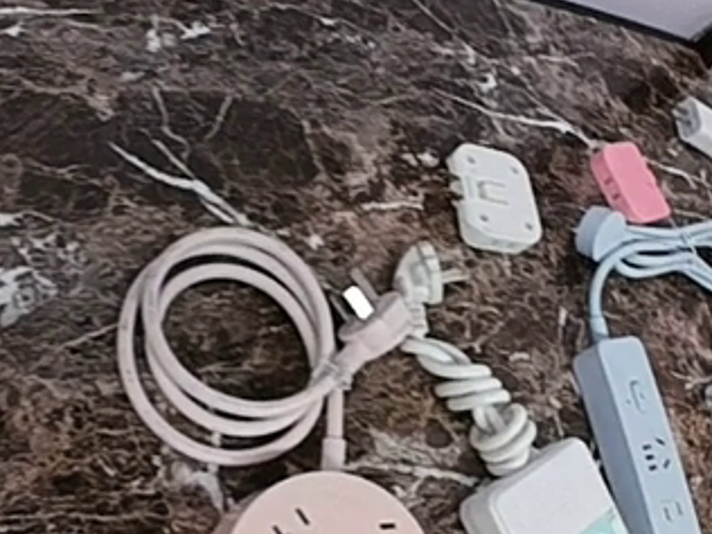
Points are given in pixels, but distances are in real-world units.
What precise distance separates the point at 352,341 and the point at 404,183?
0.130 m

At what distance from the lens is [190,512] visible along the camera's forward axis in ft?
1.002

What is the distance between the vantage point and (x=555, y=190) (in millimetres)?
521

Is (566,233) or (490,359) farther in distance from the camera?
(566,233)

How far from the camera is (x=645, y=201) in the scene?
0.546 metres

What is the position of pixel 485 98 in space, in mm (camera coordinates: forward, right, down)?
(526, 90, -118)

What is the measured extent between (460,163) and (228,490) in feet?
0.793

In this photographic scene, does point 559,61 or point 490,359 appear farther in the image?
point 559,61

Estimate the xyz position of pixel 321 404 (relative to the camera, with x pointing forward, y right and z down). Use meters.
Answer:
(0.348, -0.016, 0.062)

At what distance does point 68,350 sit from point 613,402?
29.4 centimetres

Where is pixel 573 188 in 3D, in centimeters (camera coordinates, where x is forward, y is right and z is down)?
(53.3, 15.4, -5.6)

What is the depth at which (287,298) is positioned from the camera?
36.4 centimetres

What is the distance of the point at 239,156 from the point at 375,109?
0.105m

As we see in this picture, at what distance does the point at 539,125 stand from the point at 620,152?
0.228ft

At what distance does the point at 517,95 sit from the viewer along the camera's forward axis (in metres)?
0.547

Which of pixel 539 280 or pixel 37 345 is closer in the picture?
pixel 37 345

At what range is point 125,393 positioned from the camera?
0.314 metres

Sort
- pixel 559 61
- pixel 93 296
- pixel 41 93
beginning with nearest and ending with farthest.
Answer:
pixel 93 296 → pixel 41 93 → pixel 559 61

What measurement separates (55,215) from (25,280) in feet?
0.117

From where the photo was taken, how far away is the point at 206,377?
1.102 feet

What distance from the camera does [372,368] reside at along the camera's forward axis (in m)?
0.383

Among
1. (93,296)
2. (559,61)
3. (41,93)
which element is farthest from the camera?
(559,61)

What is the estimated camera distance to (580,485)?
1.233 feet
